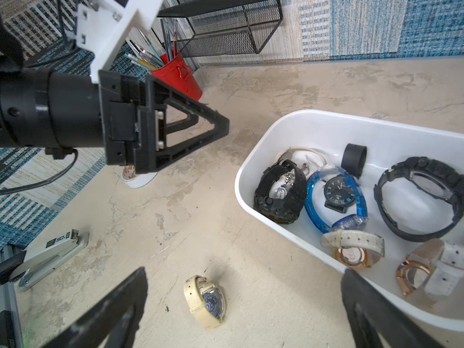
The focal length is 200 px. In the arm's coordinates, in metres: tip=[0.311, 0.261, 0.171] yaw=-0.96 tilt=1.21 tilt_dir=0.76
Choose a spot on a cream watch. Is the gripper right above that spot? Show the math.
Cream watch: at (212, 315)
Going straight down, the gripper lands at: (299, 323)
Gap right in the picture ≈ -0.090 m
Gap up in the picture ≈ 0.006 m
Picture right, in the arm's axes = (cos(yaw), sin(yaw)) = (cos(-0.96), sin(-0.96)) = (0.574, -0.819)
Picture up, in the arm's axes = (-sin(yaw), cos(yaw)) = (0.819, 0.574)
Move = gap right * picture right + gap up * picture up = -0.090 * (0.574, -0.819) + 0.006 * (0.819, 0.574) = (-0.047, 0.077) m
Goal = tip + move = (0.311, 0.261) + (-0.047, 0.077) = (0.264, 0.338) m
Distance to move = sqrt((-0.047)^2 + 0.077^2) = 0.090 m
Lined up (within 0.02 m)? 0.090 >= 0.02, so no
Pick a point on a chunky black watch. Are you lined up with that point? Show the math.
Chunky black watch: at (447, 186)
Going straight down, the gripper lands at: (299, 323)
Gap right in the picture ≈ 0.164 m
Gap up in the picture ≈ 0.089 m
Picture right, in the arm's axes = (cos(yaw), sin(yaw)) = (cos(-0.96), sin(-0.96)) = (0.574, -0.819)
Picture up, in the arm's axes = (-sin(yaw), cos(yaw)) = (0.819, 0.574)
Move = gap right * picture right + gap up * picture up = 0.164 * (0.574, -0.819) + 0.089 * (0.819, 0.574) = (0.167, -0.083) m
Goal = tip + move = (0.311, 0.261) + (0.167, -0.083) = (0.478, 0.178) m
Distance to move = sqrt(0.167^2 + (-0.083)^2) = 0.186 m
Lined up (within 0.02 m)? 0.186 >= 0.02, so no
